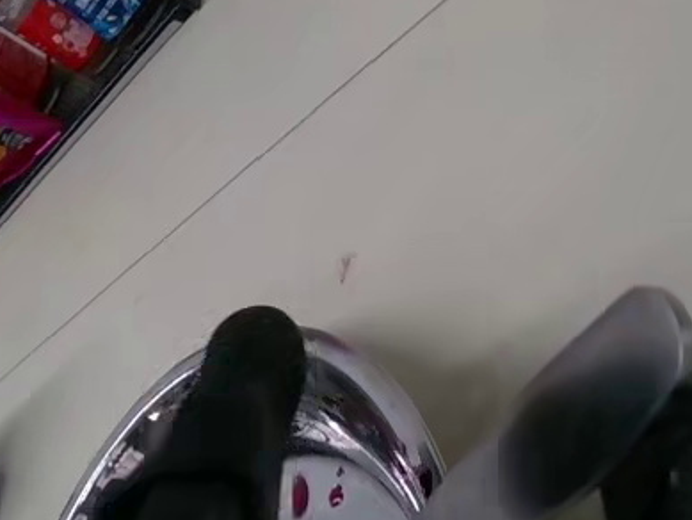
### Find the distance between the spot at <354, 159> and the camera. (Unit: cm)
Roughly 21.2 centimeters

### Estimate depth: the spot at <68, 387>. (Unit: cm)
Roughly 28.5 centimeters

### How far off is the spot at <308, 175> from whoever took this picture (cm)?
Roughly 22.7 centimeters

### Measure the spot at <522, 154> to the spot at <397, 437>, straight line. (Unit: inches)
Roughly 3.0 inches

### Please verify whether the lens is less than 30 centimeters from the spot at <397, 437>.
Yes

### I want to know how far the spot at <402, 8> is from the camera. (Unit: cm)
Roughly 23.3 centimeters

